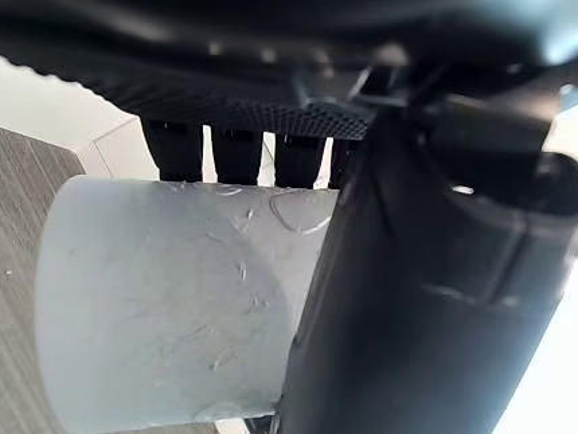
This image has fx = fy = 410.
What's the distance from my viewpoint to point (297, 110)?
The depth is 3.1 inches.
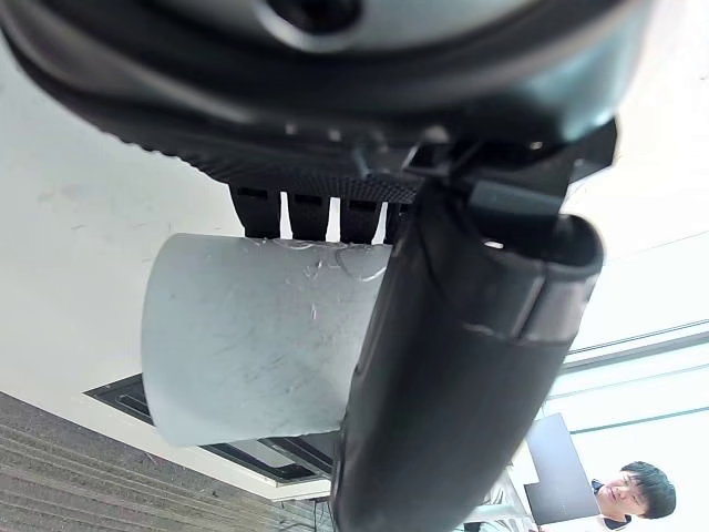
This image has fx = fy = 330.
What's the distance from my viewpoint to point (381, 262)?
The depth is 4.4 inches.
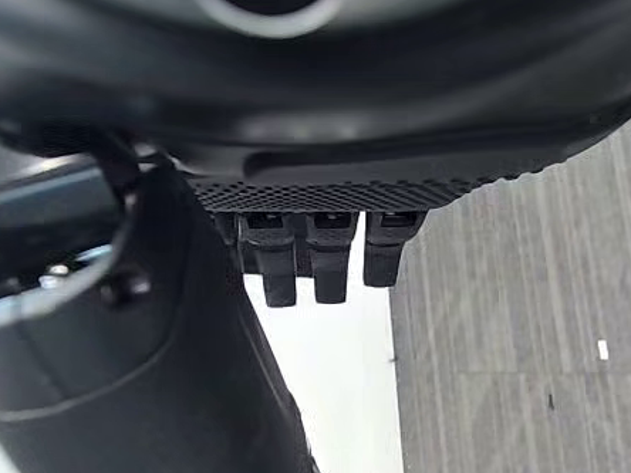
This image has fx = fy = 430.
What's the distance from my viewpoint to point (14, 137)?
The depth is 2.1 inches.
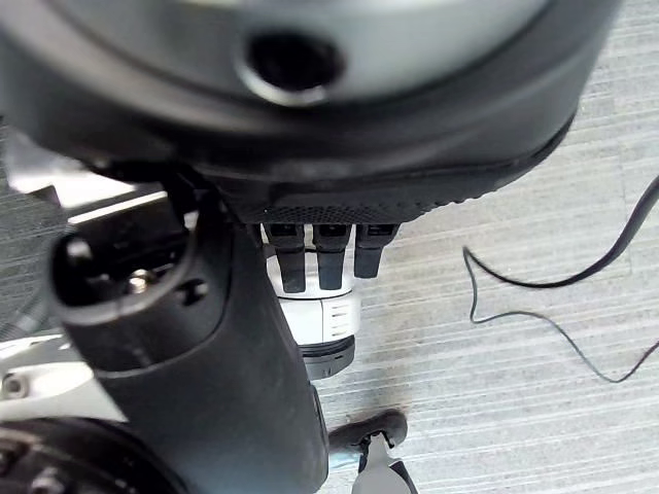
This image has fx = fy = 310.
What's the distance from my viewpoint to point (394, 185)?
The depth is 2.8 inches.
